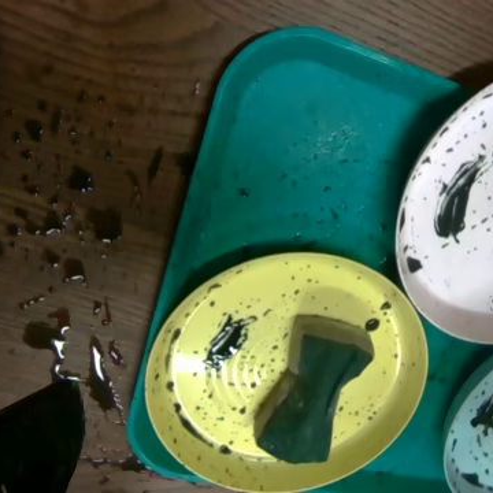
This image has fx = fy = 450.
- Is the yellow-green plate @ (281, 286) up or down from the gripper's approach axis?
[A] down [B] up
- A
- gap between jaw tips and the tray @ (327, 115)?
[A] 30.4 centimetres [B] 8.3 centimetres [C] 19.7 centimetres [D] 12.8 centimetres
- C
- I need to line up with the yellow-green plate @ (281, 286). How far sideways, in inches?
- left: 0.4 inches
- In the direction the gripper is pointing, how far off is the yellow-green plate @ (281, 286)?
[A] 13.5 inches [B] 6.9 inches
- B
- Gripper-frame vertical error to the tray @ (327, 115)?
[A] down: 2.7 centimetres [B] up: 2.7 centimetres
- B
